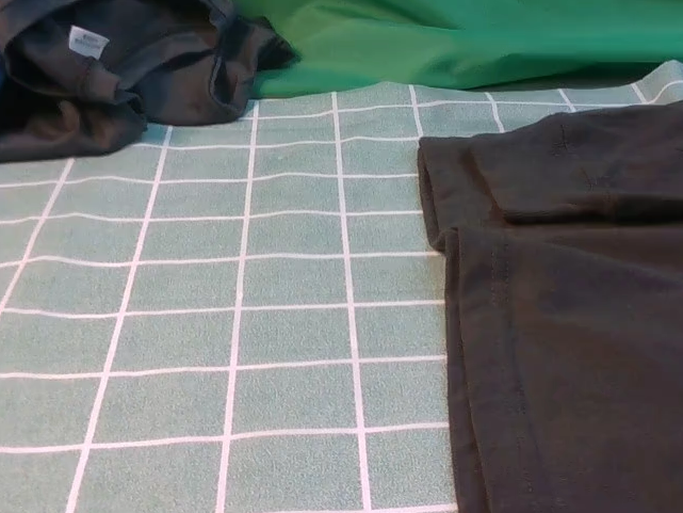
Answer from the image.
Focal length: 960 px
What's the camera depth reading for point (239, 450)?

34.2 cm.

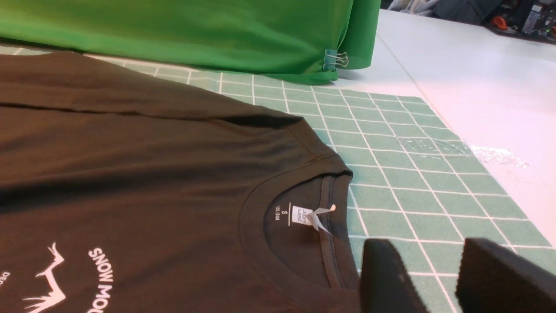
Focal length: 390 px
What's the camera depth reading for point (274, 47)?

63.3 cm.

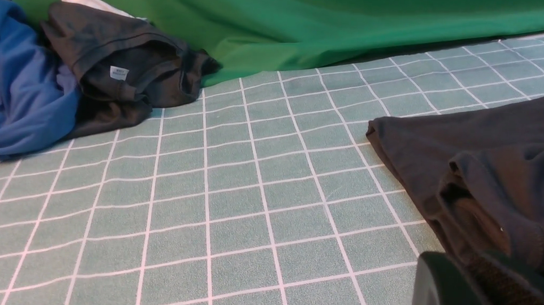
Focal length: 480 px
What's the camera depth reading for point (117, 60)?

54.2 cm.

